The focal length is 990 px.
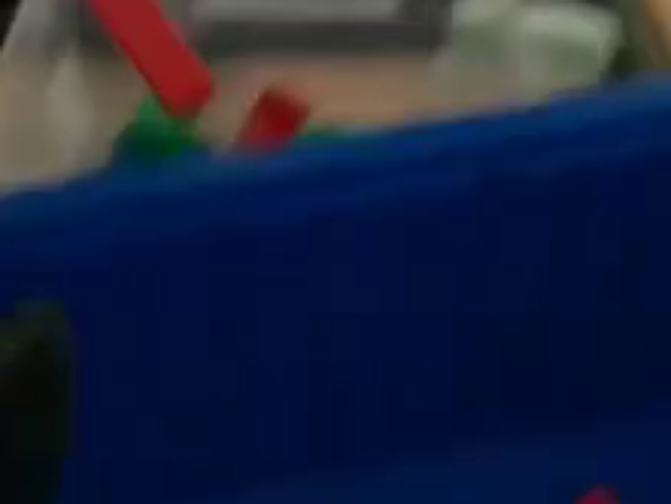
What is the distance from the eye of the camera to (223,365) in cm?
36.6

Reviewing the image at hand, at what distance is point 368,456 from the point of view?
459 mm

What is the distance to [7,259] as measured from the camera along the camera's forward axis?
0.306 metres

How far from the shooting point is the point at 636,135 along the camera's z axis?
334 millimetres

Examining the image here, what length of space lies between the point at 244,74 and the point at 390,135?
36.3 centimetres

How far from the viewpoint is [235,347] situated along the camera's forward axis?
35.9 centimetres

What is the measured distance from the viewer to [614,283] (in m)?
0.394

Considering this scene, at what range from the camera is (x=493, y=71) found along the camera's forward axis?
2.208 feet

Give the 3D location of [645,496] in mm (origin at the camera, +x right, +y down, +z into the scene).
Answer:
(143, 112, 464)

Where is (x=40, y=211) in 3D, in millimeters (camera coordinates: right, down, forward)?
(-92, -13, 305)

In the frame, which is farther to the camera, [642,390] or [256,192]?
[642,390]

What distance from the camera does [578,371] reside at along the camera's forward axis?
0.444m

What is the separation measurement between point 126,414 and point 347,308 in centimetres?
9.6

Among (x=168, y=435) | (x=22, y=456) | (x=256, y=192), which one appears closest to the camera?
(x=22, y=456)

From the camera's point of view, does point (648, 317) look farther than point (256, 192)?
Yes

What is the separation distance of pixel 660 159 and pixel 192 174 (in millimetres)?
161

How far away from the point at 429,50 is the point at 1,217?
0.437 m

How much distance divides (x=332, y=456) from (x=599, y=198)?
0.178 m

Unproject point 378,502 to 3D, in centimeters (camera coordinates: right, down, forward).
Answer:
(1.9, 11.5, 46.4)

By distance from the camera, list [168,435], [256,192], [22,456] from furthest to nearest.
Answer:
[168,435] → [256,192] → [22,456]

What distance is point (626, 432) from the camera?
1.585ft

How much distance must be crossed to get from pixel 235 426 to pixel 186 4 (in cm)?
32.0

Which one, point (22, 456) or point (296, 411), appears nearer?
point (22, 456)
